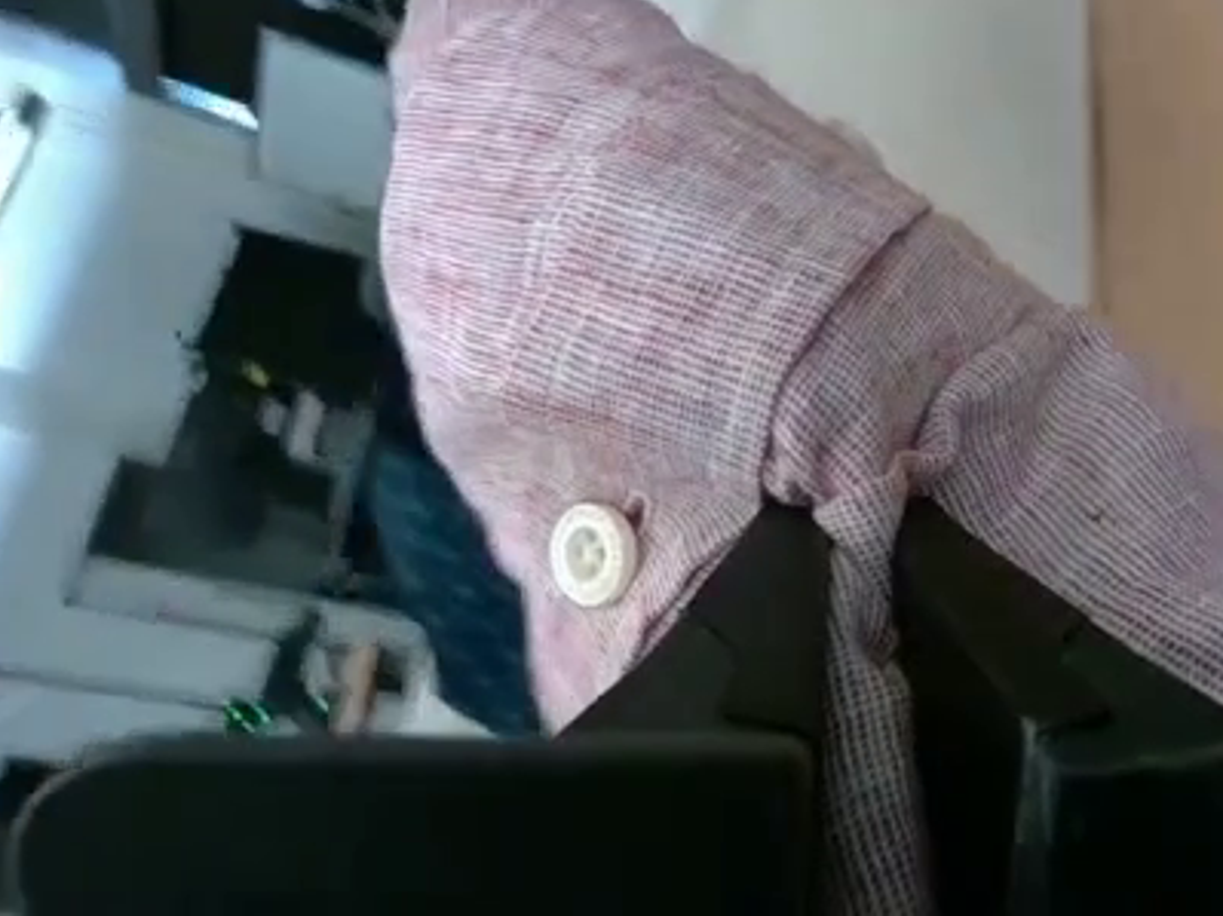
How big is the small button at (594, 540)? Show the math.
True size ≈ 1.1 cm
Edges: (594, 503), (594, 608)
Size in pixels = 608 − 503 = 105 px
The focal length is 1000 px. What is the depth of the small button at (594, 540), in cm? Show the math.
Distance = focal length × true size / size in pixels = 1000 × 1.1 / 105 = 10.5 cm
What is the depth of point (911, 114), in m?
0.472
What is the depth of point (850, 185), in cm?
10.8
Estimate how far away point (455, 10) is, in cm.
12.6
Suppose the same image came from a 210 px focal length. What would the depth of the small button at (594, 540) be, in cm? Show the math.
Distance = focal length × true size / size in pixels = 210 × 1.1 / 105 = 2.2 cm
